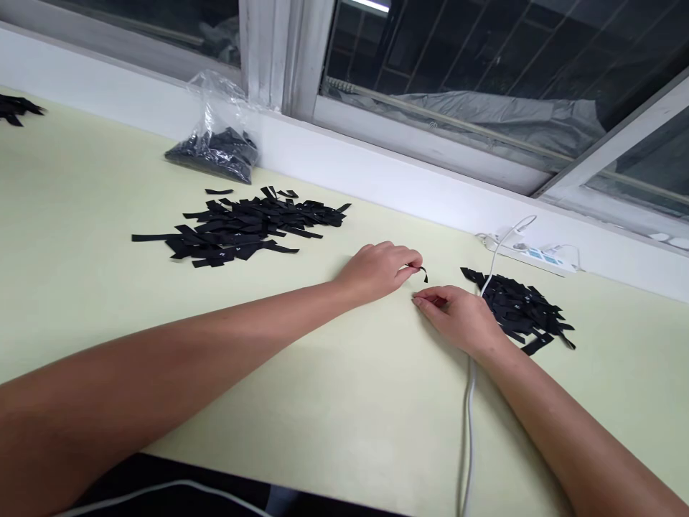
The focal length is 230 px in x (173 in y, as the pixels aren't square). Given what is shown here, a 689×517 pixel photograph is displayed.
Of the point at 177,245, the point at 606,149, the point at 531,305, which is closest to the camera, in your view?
the point at 177,245

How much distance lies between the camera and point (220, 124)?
1.686ft

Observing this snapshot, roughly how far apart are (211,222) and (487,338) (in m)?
0.424

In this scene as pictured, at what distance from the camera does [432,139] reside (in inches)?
21.27

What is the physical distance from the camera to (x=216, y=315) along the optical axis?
0.212 meters

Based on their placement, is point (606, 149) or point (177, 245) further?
point (606, 149)

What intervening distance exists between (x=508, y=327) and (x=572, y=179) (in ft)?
1.632

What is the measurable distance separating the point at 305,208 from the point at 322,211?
41 mm

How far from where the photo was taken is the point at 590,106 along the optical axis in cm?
53.5

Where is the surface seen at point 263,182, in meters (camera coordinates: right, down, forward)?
(-0.183, -0.232, 0.539)

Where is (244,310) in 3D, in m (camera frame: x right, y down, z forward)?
(-0.092, 0.064, 0.223)

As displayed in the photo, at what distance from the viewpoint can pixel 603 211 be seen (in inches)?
20.88

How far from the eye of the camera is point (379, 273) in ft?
0.904

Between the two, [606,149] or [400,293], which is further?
[606,149]

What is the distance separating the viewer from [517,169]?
53.7 cm

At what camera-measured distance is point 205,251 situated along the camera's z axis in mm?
328

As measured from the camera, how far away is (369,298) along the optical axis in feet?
0.909

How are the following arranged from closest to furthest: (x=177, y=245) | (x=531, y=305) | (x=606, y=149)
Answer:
(x=177, y=245) < (x=531, y=305) < (x=606, y=149)

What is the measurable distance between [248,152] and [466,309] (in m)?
0.582

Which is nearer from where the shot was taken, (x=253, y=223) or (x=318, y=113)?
(x=253, y=223)

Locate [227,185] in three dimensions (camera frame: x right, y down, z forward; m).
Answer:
(-0.234, -0.197, 0.481)

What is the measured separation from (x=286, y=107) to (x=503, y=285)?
718mm

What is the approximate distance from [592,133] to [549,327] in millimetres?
712
